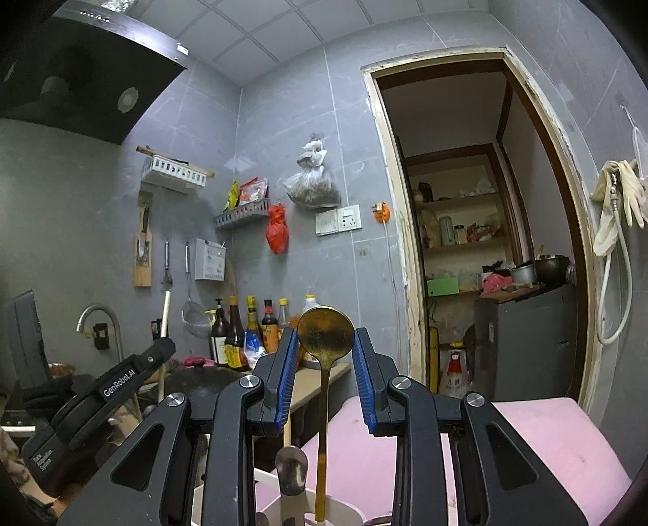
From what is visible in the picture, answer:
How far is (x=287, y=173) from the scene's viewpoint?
3.264 feet

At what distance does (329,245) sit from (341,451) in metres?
0.687

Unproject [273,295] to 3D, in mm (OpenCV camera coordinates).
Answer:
(-194, 103, 987)

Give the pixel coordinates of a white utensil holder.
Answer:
(344, 512)

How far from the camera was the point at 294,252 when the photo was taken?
0.952 m

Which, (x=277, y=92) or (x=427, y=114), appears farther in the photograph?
(x=427, y=114)

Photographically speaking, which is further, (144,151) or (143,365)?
(144,151)

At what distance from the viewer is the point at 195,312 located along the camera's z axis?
0.872m

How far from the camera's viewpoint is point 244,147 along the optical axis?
1141 mm

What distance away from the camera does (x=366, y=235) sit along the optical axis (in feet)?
2.719

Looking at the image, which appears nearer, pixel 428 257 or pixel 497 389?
pixel 497 389

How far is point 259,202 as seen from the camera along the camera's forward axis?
3.084 feet

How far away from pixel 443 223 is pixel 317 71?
4.954ft

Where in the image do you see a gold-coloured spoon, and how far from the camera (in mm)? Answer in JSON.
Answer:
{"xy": [325, 336], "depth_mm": 115}

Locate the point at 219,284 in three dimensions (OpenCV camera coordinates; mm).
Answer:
(-441, 60, 1018)

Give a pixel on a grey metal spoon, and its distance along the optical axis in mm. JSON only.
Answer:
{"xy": [291, 471], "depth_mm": 118}

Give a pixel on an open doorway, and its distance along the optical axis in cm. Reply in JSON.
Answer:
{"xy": [478, 226], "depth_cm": 174.7}

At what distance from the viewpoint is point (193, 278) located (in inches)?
35.32

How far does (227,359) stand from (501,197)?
214.4cm

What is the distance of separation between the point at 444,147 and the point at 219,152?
5.730 ft

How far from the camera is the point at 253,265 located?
1043mm
